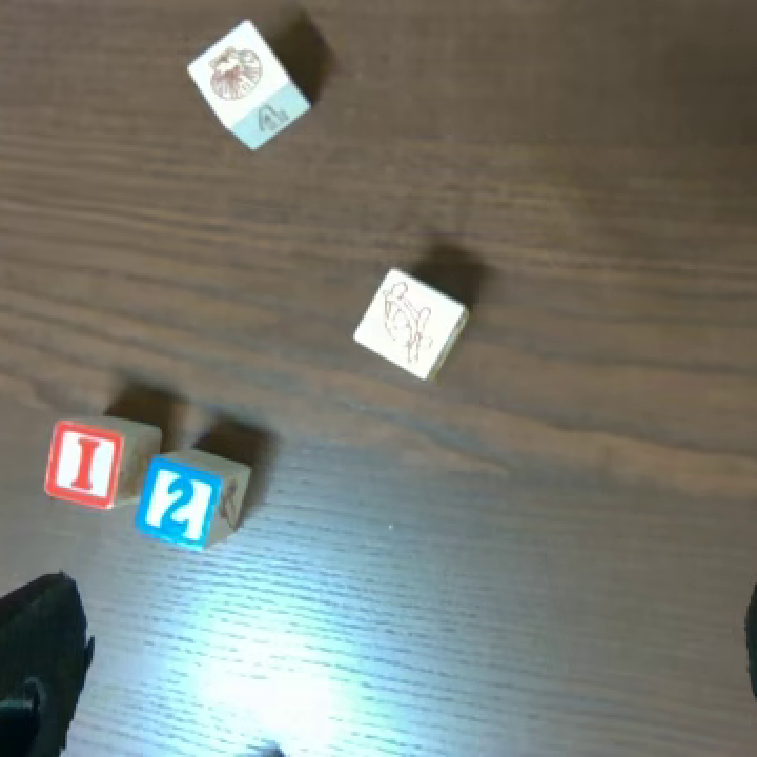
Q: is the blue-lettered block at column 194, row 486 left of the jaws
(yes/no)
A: Yes
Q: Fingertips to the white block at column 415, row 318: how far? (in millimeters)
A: Approximately 157 millimeters
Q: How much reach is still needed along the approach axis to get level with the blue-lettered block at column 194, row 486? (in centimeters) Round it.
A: Approximately 14 centimeters
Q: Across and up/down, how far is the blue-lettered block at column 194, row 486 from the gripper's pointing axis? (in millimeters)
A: Left 80 millimeters, down 72 millimeters
